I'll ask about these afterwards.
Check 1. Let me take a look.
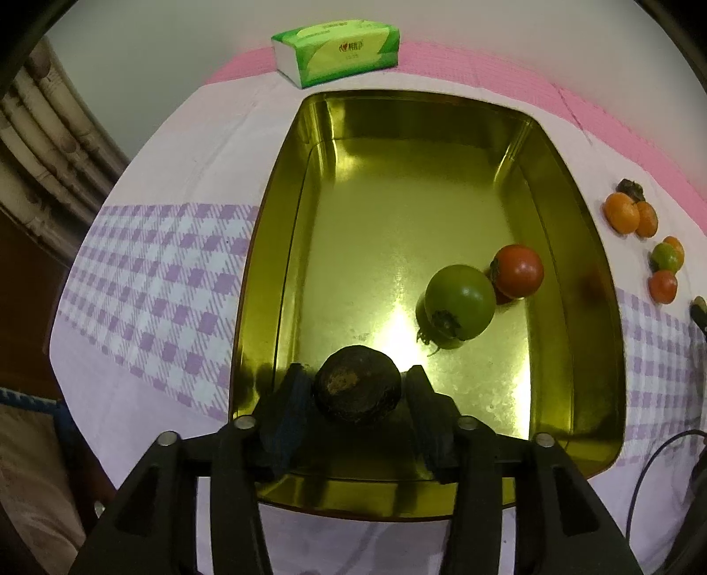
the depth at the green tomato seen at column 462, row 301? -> 11.2 centimetres.
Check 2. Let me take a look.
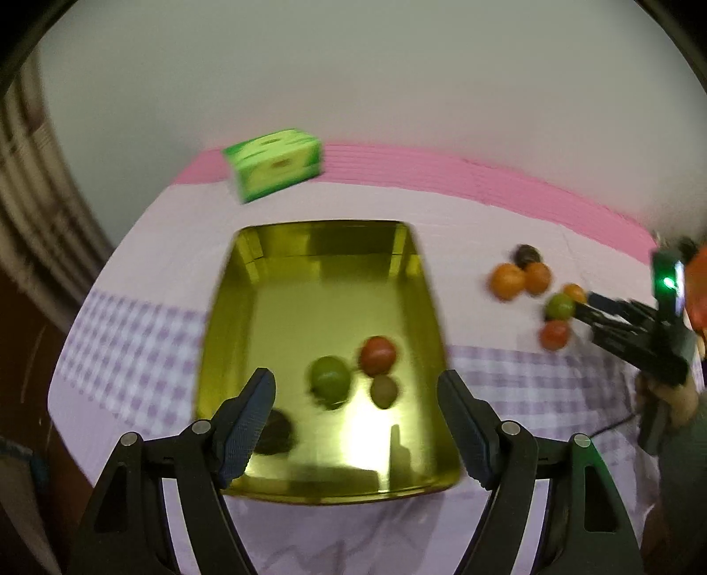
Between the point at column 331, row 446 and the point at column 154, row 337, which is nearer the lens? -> The point at column 331, row 446.
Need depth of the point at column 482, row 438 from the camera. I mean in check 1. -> 6.6 centimetres.
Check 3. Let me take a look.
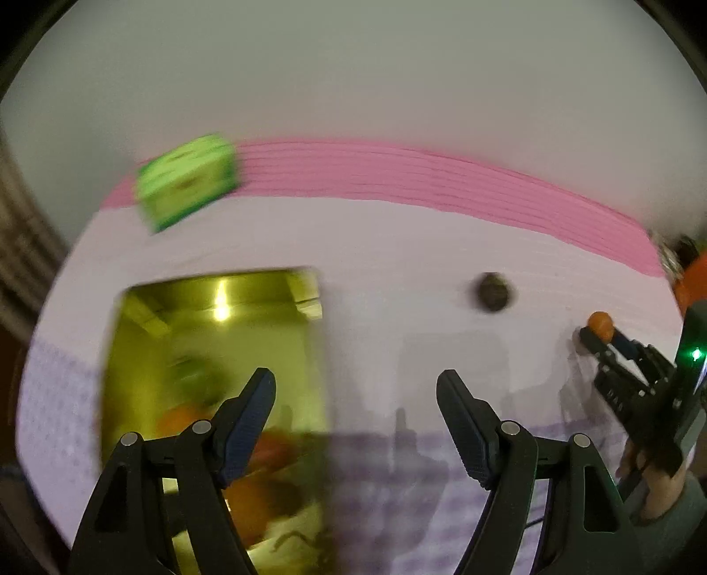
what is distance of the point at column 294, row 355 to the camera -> 20.6 centimetres.
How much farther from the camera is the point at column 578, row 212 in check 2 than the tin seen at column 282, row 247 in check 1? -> 25.1 centimetres.
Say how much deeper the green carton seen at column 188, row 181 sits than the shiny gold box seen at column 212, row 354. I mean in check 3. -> 5.1 centimetres.
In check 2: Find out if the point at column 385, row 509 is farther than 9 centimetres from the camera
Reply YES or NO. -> YES.
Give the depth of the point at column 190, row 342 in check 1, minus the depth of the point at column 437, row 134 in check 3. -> -20.6 centimetres.
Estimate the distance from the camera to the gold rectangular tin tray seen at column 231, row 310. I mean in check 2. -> 23.0 centimetres.
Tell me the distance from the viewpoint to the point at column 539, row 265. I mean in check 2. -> 26.2 centimetres.
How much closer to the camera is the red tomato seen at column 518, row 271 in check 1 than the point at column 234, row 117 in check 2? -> 29.7 centimetres.
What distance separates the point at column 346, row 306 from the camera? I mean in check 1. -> 14.7 centimetres.
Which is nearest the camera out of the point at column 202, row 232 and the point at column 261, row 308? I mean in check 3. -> The point at column 261, row 308.
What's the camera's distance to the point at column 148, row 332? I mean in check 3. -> 20.0 centimetres.
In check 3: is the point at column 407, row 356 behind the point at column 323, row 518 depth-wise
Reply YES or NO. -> YES.
